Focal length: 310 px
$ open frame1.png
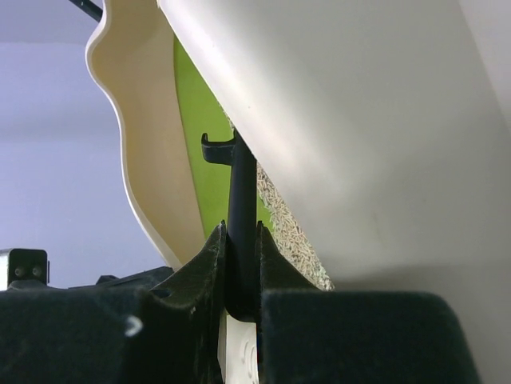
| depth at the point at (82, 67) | 29 inches |
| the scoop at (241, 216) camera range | 5 inches |
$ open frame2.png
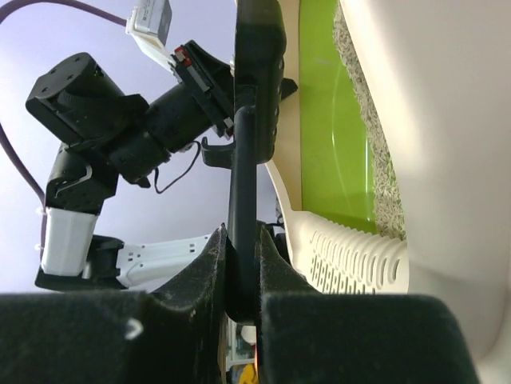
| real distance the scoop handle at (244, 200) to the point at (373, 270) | 5 inches |
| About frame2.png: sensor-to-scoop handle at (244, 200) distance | 5 inches |
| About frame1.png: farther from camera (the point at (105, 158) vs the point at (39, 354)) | the point at (105, 158) |
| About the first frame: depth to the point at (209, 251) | 4 inches |
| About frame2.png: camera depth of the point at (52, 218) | 15 inches |
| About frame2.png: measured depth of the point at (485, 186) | 5 inches |
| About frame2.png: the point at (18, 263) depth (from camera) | 30 inches |
